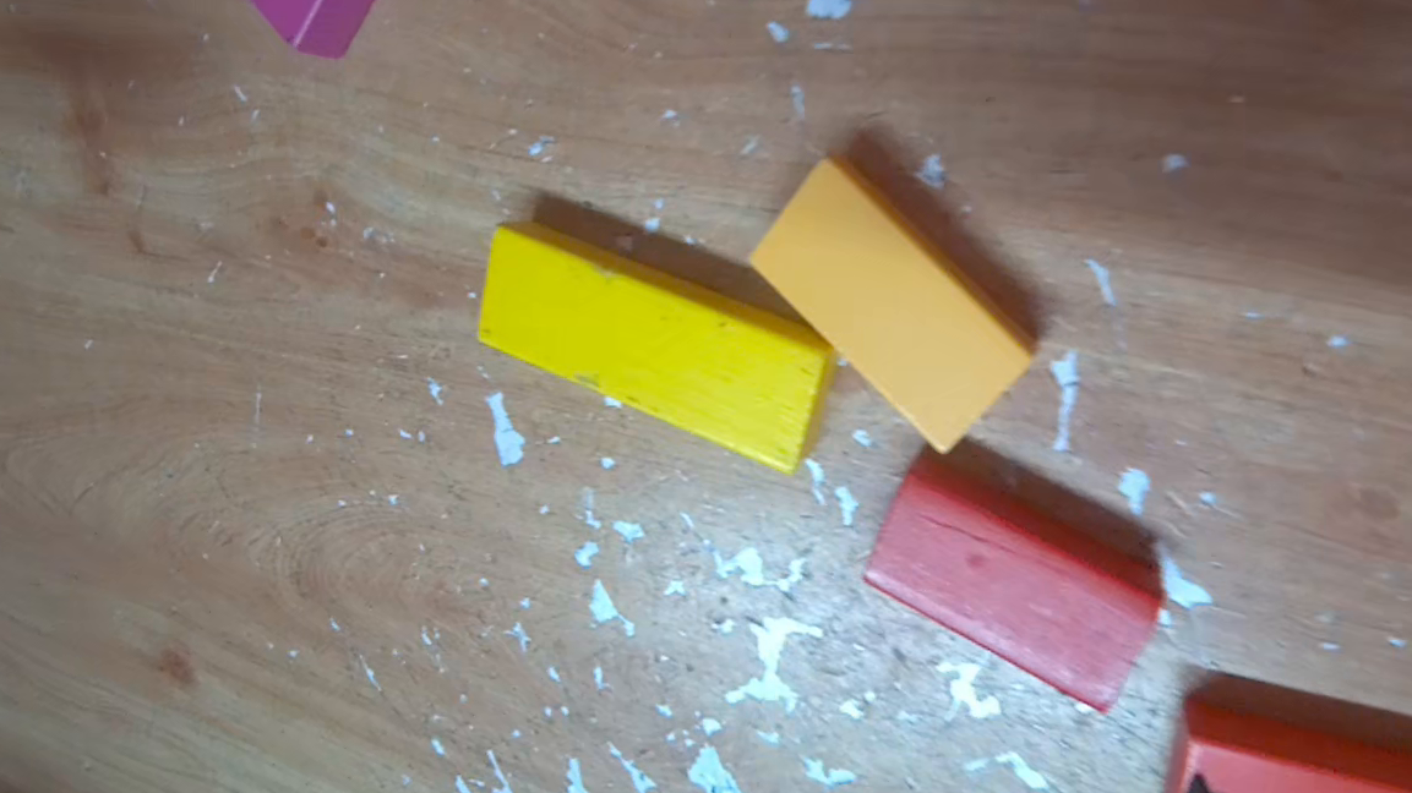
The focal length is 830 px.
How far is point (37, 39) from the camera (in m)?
0.264
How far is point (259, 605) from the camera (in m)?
0.279
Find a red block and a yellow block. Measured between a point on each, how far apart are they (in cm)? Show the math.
Red block: pixel (988, 565), depth ≈ 18.4 cm
Yellow block: pixel (628, 331), depth ≈ 20.1 cm
Gap across the image ≈ 9.8 cm
Depth gap = 20.1 - 18.4 = 1.7 cm
Total distance = sqrt(gap across the image^2 + depth gap^2) = sqrt(9.8^2 + 1.7^2) = 9.9 cm
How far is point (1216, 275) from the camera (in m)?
0.172
